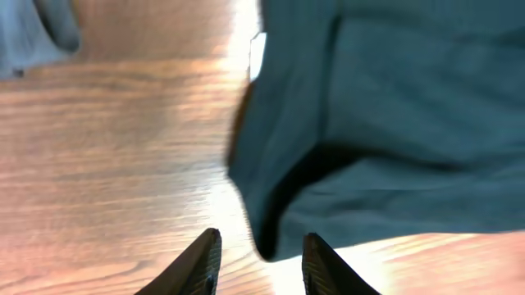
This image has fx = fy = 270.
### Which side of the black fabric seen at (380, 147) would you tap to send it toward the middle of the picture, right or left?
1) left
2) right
2) right

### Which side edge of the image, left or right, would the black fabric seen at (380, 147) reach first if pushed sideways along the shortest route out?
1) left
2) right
2) right

